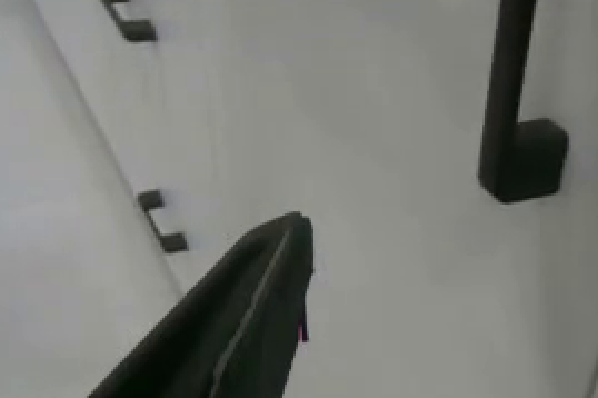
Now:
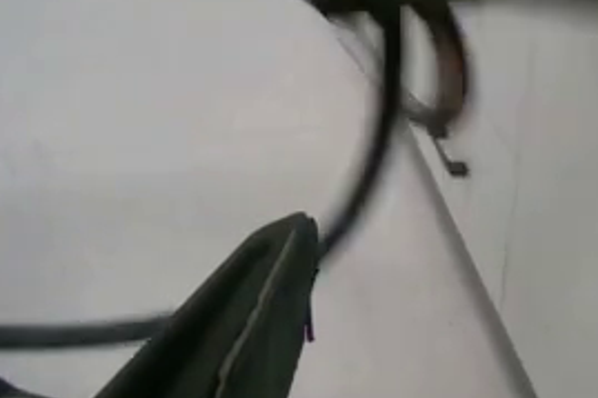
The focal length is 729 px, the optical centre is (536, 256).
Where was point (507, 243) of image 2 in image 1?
hidden
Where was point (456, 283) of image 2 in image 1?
hidden
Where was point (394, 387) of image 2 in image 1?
out of view
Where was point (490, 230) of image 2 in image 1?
hidden
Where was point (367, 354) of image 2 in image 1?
out of view
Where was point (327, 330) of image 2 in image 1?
out of view
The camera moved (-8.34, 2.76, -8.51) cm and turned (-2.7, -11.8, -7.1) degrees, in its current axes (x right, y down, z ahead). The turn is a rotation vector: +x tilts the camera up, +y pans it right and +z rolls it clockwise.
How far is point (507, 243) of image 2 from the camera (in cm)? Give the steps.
In image 1: hidden, so can't triangulate
Estimated depth ≈ 71.7 cm
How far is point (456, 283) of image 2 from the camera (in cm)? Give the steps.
In image 1: hidden, so can't triangulate
Estimated depth ≈ 100.7 cm
